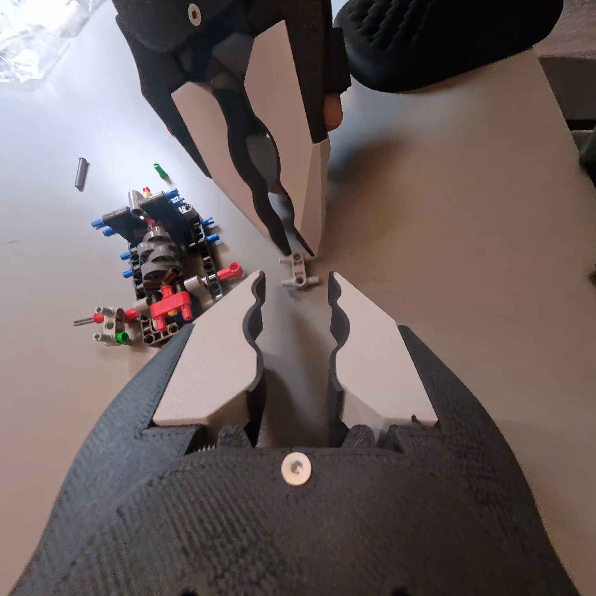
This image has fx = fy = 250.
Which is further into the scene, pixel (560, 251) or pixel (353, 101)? Pixel (353, 101).
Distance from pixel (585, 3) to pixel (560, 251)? 83.9 inches.
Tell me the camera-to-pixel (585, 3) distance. 47.5 inches.
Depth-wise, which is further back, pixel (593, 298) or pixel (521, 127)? Pixel (521, 127).
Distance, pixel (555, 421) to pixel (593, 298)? 3.0 inches.
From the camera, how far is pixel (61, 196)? 8.6 inches.
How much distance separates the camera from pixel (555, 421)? 5.0 inches.
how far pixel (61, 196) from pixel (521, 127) 14.9 inches.
